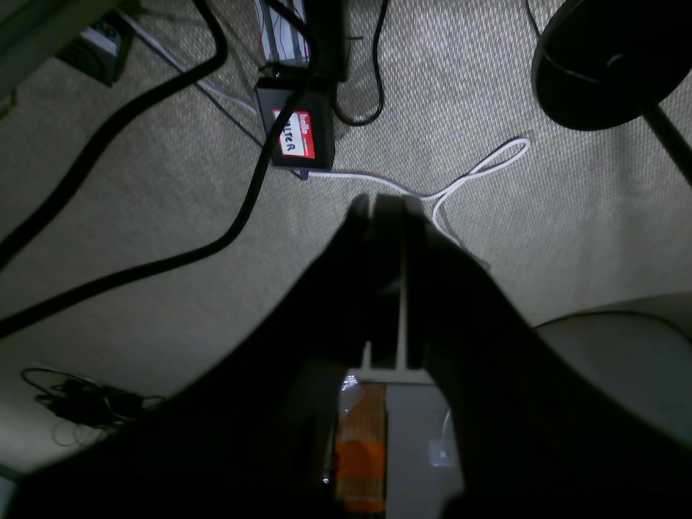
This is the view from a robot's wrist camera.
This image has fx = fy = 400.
Of pixel 406,173 and pixel 235,21, which has the smaller depth?
pixel 235,21

Range to pixel 139,152?
approximately 74cm

Compute the depth of pixel 272,231 in camera coordinates.
approximately 88cm

How far does pixel 39,168 lie from the point of view of this shot?
approximately 79cm

Quick one: how much further out is pixel 623,251 than pixel 143,120?
approximately 13cm

